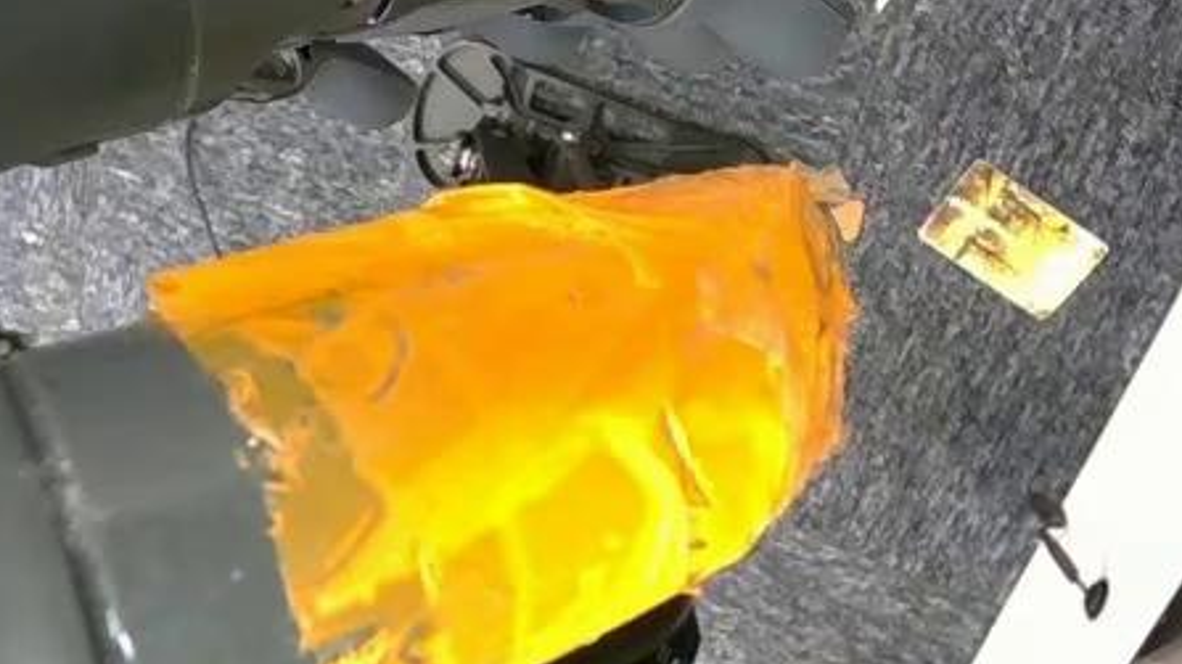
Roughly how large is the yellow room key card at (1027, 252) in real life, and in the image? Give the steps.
True size ≈ 8.6 cm
Edge pixels: (948, 197), (1076, 286)
Size in pixels = √((1076 − 948)² + (286 − 197)²) = 156 px
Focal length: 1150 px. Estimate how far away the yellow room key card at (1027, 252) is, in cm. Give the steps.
Depth = focal length × true size ÷ size in pixels = 1150 × 8.6 ÷ 156 = 63.4 cm
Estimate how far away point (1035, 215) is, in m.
0.62
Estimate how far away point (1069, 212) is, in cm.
61.6
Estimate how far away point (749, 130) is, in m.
0.66
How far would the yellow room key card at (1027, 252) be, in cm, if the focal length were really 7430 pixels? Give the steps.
Depth = focal length × true size ÷ size in pixels = 7430 × 8.6 ÷ 156 = 409.6 cm
